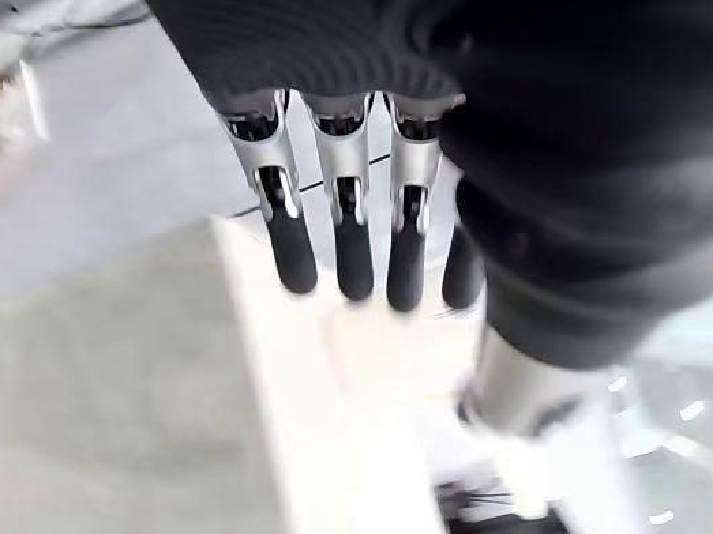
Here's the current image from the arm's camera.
Which one's nearer, the point at (336, 168) or the point at (559, 135)?
Answer: Going with the point at (559, 135).
Give the 3D distance separating the point at (356, 130) and the point at (559, 135).
Answer: Straight line: 8.0cm.
How far from the camera would you say the point at (356, 130) is?
Answer: The camera is 12.6cm from the point at (356, 130).
Distance of the point at (186, 7) from camera < 13cm?
Answer: Yes.
Along the viewing direction, how far away is the point at (367, 61)?
Answer: It's roughly 6.3cm from the lens.
Estimate the true distance between the point at (367, 61) and the point at (518, 258).
Answer: 4.3cm
